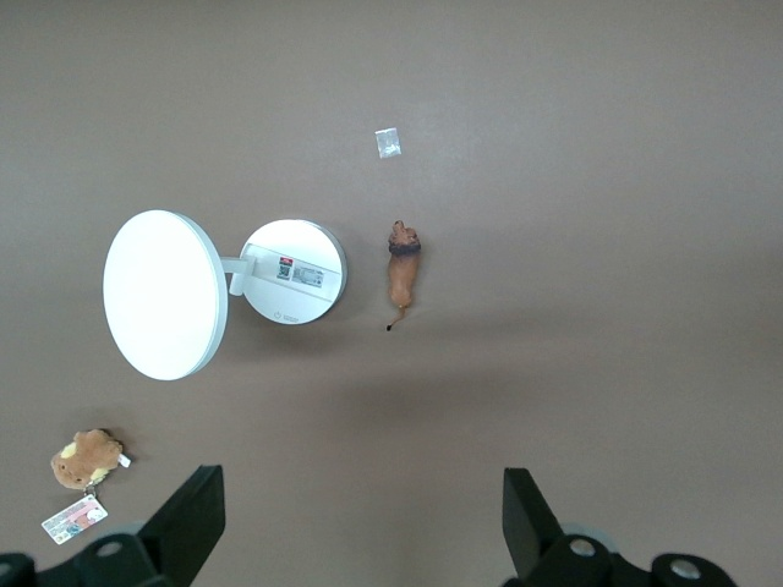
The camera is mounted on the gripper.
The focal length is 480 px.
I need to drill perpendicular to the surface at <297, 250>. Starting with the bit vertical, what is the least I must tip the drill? 4°
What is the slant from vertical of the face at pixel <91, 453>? 65°
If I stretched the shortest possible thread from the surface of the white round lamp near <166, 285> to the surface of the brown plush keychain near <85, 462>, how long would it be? 26 cm
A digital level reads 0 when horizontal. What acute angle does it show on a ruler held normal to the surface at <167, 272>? 69°
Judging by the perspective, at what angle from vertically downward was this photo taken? 10°
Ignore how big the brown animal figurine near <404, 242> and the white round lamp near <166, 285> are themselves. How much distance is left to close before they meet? 5 cm
